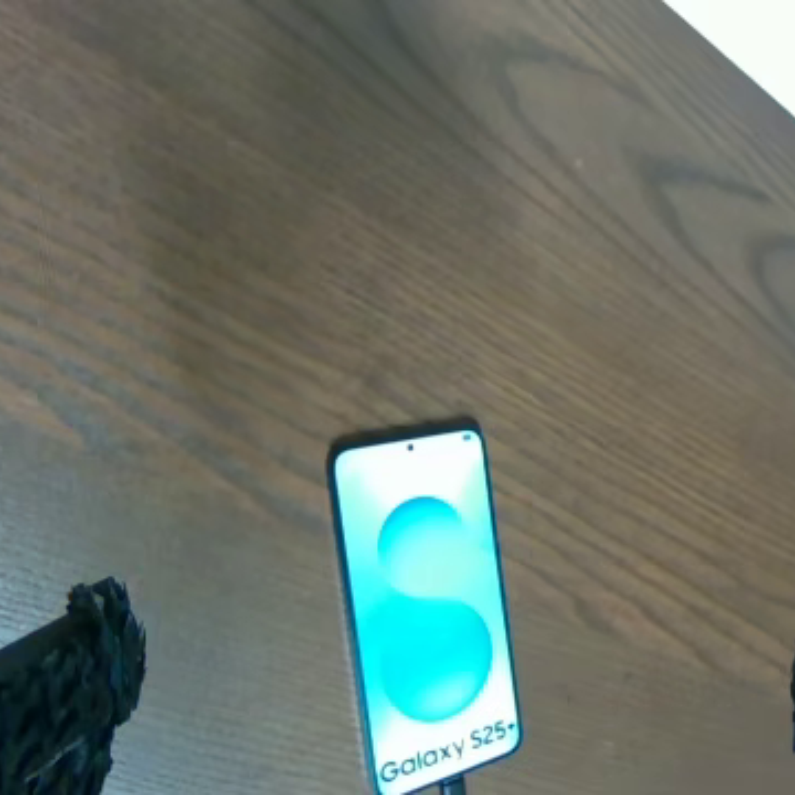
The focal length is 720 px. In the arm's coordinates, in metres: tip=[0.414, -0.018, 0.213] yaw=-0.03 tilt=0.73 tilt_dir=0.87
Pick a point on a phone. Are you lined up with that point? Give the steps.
Phone: pixel (409, 482)
Where the gripper would land if it went straight down: (197, 523)
Error right in the image ≈ 0.089 m
Error up in the image ≈ 0.017 m
Image right, in the arm's axes = (cos(yaw), sin(yaw)) = (cos(-0.03), sin(-0.03)) = (1.000, -0.030)
Image up, in the arm's axes = (-sin(yaw), cos(yaw)) = (0.030, 1.000)
Move = error right * image right + error up * image up = 0.089 * (1.000, -0.030) + 0.017 * (0.030, 1.000) = (0.090, 0.014) m
Goal = tip + move = (0.414, -0.018) + (0.090, 0.014) = (0.504, -0.004) m
Distance to move = sqrt(0.090^2 + 0.014^2) = 0.091 m
Lined up (within 0.02 m)? 0.091 >= 0.02, so no
